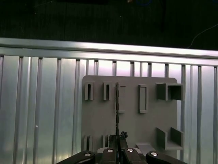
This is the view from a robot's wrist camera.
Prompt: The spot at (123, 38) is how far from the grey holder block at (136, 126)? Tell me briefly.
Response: Estimated: 0.934 m.

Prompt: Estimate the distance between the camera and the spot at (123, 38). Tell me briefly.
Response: About 1.098 m from the camera.

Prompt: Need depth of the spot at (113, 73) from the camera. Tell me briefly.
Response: 0.294 m.

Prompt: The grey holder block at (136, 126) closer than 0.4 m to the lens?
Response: Yes.

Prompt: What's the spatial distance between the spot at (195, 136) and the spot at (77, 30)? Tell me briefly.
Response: That's roughly 1.043 m.

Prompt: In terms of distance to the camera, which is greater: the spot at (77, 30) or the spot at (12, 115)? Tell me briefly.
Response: The spot at (77, 30) is farther.

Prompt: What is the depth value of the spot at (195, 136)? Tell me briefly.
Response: I'd say 0.301 m.

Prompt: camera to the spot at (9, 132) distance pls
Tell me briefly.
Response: Depth: 0.275 m.

